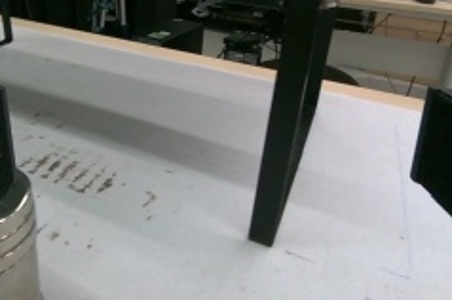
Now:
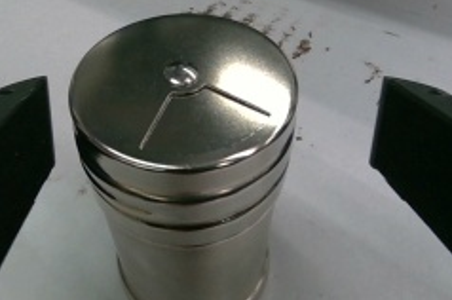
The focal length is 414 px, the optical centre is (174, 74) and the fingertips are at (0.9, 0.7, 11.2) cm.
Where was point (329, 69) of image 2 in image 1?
[121, 198]
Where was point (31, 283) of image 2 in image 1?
out of view
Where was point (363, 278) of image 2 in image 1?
out of view
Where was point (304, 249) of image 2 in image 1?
out of view
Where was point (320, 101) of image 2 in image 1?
[110, 220]
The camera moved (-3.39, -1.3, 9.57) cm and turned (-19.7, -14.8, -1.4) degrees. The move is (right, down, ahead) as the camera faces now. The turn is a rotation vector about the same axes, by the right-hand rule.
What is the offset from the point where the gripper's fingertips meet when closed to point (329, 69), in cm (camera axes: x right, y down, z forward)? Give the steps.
Same point in image 1: (121, 198)
Lens distortion: small
With the camera's turn undone = (121, 198) rotated by (19.7, 14.8, 1.4) degrees = (228, 51)
Disparity in x = 228 - 329 = -101 px
Pixels from centre = 228 - 174 = 54 px
Depth = (focal length × move right - pixels from centre × move ahead) / disparity = (414 × (-3.39) - 54 × 9.57) / (-101) = (-1403.46 - 516.78) / (-101) = -1920.24 / (-101) = 19.0 cm
Right of the camera = (x - centre x) × depth / focal length = (329 - 174) × 19.0 / 414 = 7.1 cm
Down from the camera = (y - centre y) × depth / focal length = (69 - 74) × 19.0 / 414 = -0.2 cm
From the fingertips = (right, down, depth) - fingertips = (7.1, -0.2, 19.0) - (0.9, 0.7, 11.2) = (6.2, -0.9, 7.8) cm
If I closed now, would that point be between the fingertips? no
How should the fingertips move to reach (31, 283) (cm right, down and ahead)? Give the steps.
Same point in image 1: out of view, so can't triangulate
Estimated depth ≈ 12.7 cm
Right of the camera = (x - centre x) × depth / focal length = (31 - 174) × 12.7 / 414 = -4.4 cm
Down from the camera = (y - centre y) × depth / focal length = (283 - 74) × 12.7 / 414 = 6.4 cm
From the fingertips = (right, down, depth) - fingertips = (-4.4, 6.4, 12.7) - (0.9, 0.7, 11.2) = (-5.3, 5.7, 1.5) cm
If I closed now, would that point be between the fingertips? no
